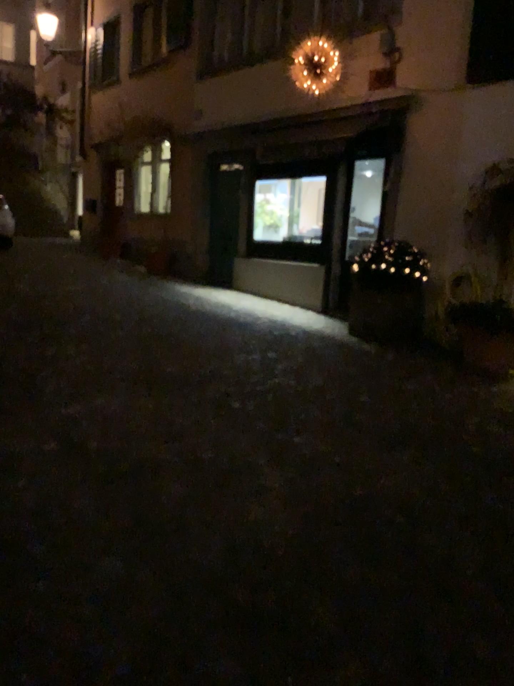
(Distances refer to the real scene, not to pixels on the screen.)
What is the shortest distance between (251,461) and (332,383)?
175 centimetres

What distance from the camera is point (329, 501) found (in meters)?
2.84

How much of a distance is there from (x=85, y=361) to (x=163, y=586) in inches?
116

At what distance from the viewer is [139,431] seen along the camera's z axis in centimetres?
350

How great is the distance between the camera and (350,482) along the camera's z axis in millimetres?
3049

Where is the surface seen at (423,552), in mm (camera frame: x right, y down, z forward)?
(705, 913, 2430)

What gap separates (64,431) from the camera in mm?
3420

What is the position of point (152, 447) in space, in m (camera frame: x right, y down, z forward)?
(-0.59, 0.64, 3.29)

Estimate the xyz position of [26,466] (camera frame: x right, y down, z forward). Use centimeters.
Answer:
(-116, 66, 292)

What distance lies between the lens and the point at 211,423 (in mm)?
3727

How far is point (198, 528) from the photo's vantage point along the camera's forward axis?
2.52 metres

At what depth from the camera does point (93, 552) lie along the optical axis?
7.44 feet

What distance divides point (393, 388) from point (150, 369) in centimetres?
202

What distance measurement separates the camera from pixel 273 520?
2625 millimetres

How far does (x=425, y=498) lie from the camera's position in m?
2.91
